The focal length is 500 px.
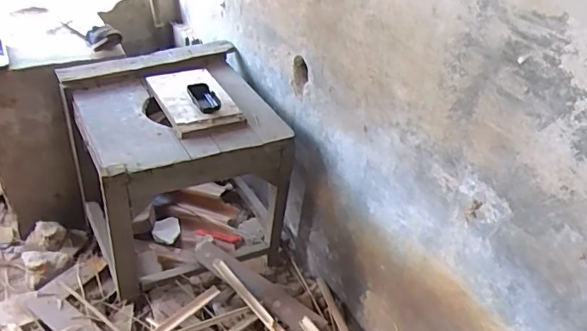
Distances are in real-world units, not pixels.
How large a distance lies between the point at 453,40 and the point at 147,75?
755 millimetres

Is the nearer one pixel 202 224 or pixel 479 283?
pixel 479 283

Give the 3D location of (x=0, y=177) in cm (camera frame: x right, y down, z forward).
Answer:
(-78.0, 3.3, 133.6)

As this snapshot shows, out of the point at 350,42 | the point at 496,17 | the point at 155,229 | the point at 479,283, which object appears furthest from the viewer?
the point at 155,229

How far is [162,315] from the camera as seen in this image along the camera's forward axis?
3.860ft

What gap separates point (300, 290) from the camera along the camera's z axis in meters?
1.300

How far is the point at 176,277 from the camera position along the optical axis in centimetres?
123.8

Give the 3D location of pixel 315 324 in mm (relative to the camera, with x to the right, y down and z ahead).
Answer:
(51, 369, 1166)

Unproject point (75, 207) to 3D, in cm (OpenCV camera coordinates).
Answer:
(-57.7, 11.0, 132.8)

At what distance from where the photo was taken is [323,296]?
1.271 m

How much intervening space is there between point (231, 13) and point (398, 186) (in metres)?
0.699

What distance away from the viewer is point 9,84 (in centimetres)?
117.7

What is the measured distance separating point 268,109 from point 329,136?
0.187 meters

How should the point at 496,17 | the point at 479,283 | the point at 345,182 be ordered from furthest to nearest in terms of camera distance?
the point at 345,182
the point at 479,283
the point at 496,17

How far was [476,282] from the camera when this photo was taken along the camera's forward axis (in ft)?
2.782

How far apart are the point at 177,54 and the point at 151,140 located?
32.9 centimetres

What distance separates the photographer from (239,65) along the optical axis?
1370 mm

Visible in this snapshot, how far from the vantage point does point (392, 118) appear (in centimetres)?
91.0

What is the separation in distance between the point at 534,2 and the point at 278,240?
0.908m

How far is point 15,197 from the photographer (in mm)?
1349

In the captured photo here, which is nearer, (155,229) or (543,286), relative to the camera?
(543,286)

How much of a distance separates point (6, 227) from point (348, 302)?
0.935m
